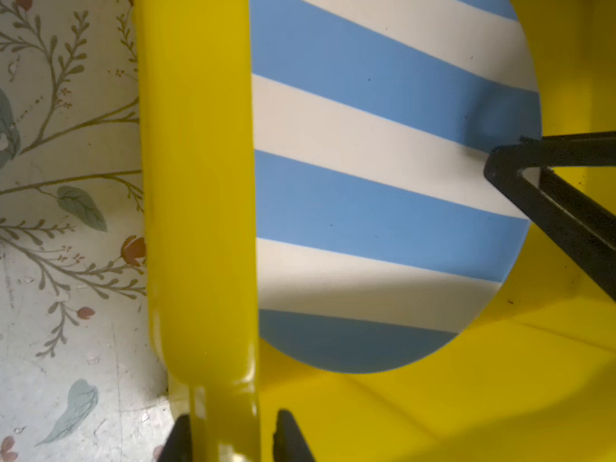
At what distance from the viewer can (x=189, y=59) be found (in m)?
0.063

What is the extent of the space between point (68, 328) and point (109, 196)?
0.053m

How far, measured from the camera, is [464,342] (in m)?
0.252

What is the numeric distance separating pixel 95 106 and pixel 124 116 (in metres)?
0.012

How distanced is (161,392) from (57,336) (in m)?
0.052

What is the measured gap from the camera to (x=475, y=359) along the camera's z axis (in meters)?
0.235

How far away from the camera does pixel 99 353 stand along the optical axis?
147 millimetres

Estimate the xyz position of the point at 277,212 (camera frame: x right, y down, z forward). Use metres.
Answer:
(-0.015, -0.008, 0.169)

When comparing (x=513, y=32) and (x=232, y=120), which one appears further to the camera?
(x=513, y=32)

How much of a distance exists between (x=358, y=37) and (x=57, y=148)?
138mm

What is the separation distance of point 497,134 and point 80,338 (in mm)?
229

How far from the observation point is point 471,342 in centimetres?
25.6

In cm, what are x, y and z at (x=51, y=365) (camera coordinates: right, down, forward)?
(-10.2, 5.1, 13.6)

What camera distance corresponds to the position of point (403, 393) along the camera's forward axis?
0.196 m

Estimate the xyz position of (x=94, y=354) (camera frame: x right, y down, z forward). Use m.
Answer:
(-0.089, 0.048, 0.146)

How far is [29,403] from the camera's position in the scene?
0.133m

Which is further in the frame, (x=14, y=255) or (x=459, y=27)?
(x=459, y=27)

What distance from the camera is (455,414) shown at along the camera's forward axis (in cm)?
18.4

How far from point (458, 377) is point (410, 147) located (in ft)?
0.364

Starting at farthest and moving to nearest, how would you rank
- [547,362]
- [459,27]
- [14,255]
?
[547,362], [459,27], [14,255]

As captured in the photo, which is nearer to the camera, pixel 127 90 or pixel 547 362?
pixel 127 90

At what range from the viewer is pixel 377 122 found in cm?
19.0

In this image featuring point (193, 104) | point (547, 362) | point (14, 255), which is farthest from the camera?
point (547, 362)
